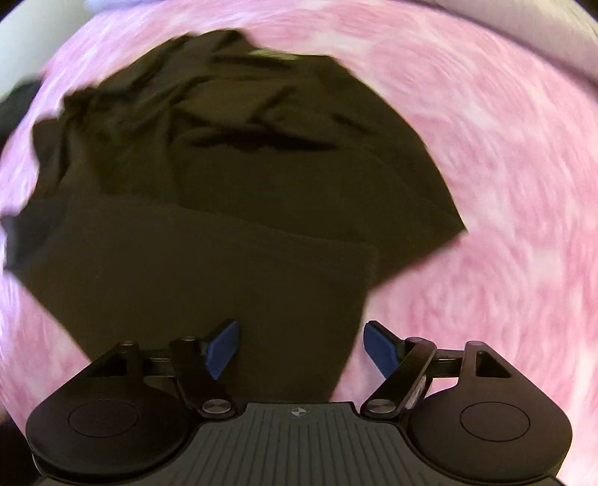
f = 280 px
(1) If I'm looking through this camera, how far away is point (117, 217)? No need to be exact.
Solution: 174 millimetres
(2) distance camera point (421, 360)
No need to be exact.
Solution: 77 millimetres
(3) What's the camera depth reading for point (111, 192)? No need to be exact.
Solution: 180 millimetres
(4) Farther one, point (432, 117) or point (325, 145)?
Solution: point (432, 117)
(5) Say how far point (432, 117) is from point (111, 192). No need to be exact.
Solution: 281 millimetres
